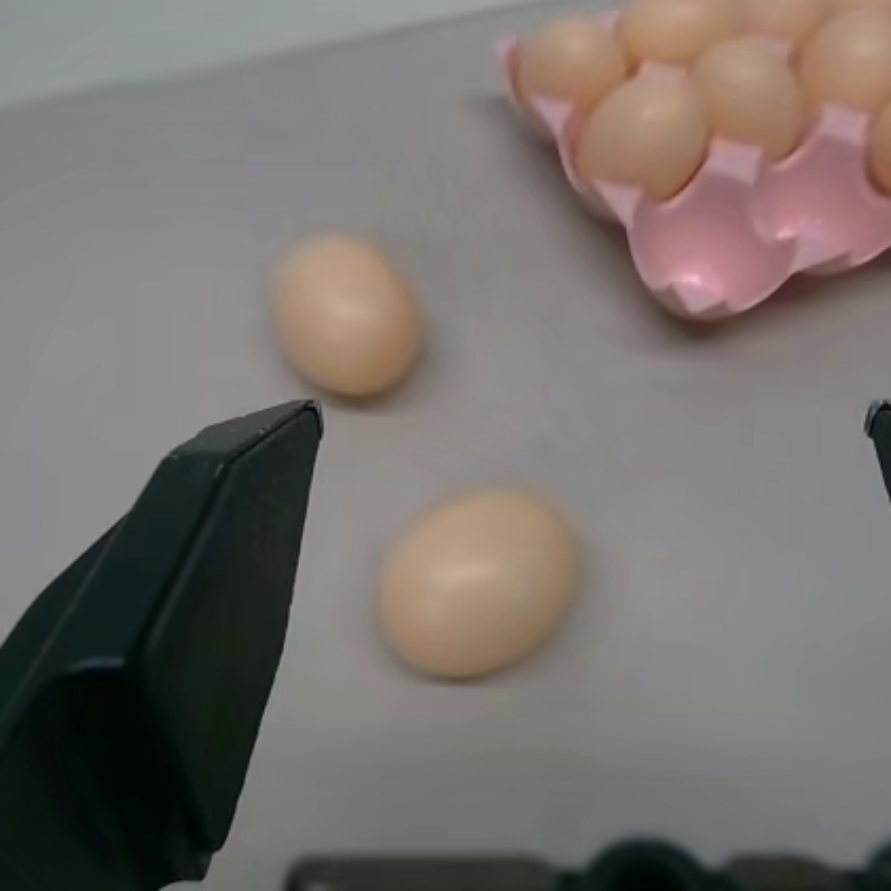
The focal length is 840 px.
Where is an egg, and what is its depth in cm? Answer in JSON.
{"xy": [481, 583], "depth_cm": 16.9}
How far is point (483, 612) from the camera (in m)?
0.17
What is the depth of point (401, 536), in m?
0.20
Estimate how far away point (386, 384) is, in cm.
22.0
